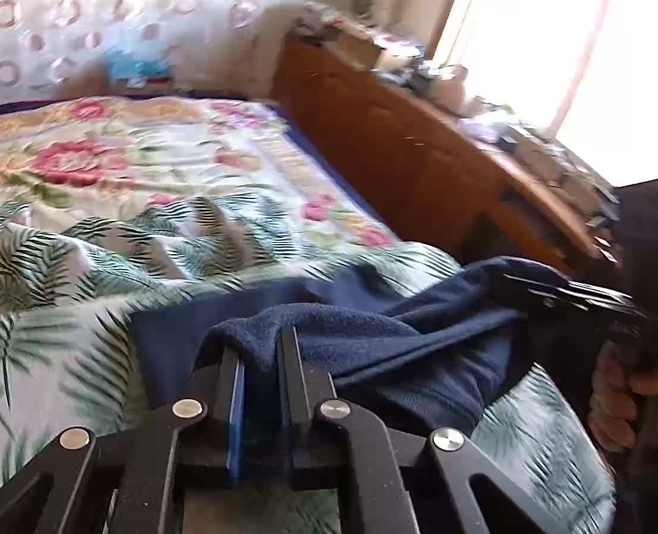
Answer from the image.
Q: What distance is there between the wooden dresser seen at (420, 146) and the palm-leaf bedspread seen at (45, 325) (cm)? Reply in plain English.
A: The Euclidean distance from the wooden dresser seen at (420, 146) to the palm-leaf bedspread seen at (45, 325) measures 145.5 cm.
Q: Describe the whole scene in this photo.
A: A bed with floral and palm-leaf bedding fills much of the view, with dark navy fabric held over it by black gripper jaws. Another black gripper device and a person's hand are at the right. Behind the bed, a brown wooden piece of furniture with assorted items on top stands by a bright window.
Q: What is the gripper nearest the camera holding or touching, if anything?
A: A dark navy piece of fabric
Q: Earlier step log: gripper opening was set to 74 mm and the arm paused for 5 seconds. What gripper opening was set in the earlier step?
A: 74 mm
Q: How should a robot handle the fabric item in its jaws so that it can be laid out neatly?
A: Grip it gently near an edge and move slowly so it doesn't bunch up or slip.
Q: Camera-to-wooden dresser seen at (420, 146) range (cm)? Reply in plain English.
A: From the lens, the wooden dresser seen at (420, 146) is about 142.3 cm away.
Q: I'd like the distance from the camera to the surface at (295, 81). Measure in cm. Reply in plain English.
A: Looking through the camera, the surface at (295, 81) is about 185.7 cm away.
